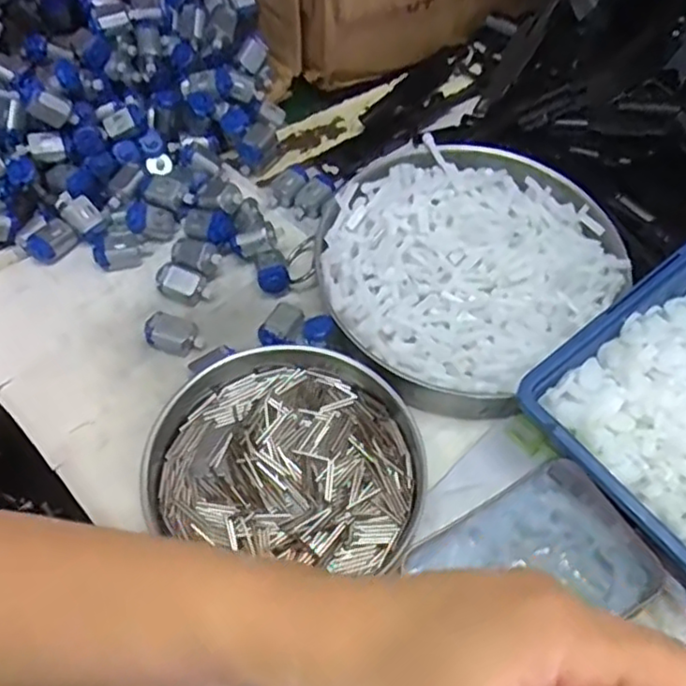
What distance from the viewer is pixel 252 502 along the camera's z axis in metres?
0.337

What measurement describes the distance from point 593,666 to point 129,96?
44.1 cm

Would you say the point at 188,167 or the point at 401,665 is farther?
the point at 188,167

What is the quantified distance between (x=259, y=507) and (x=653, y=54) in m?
0.397

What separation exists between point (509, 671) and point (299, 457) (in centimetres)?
19.8

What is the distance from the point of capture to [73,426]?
363mm

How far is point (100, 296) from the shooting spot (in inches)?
15.90

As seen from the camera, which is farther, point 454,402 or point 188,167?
point 188,167

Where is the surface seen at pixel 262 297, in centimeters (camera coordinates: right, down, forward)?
(-4.9, -2.8, 41.1)

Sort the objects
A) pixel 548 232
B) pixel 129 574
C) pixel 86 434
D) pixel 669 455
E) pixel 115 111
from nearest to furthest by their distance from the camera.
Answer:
pixel 129 574, pixel 669 455, pixel 86 434, pixel 548 232, pixel 115 111

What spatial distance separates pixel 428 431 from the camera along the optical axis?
1.199 feet

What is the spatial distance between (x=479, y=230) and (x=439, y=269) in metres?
0.034

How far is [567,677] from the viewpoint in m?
0.171

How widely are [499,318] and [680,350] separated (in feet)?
0.300

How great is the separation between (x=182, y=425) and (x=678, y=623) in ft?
0.837

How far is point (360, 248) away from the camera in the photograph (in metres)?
0.406

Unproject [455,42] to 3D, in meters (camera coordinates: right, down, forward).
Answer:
(0.092, -0.244, 0.548)

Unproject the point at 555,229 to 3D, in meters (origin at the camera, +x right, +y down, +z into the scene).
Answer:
(0.129, -0.069, 0.409)

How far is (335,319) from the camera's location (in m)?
0.375

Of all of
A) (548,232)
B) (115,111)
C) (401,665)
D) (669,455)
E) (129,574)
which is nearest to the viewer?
(401,665)

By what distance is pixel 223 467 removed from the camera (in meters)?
0.350

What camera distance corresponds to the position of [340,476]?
1.129 ft

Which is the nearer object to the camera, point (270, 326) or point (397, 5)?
point (270, 326)
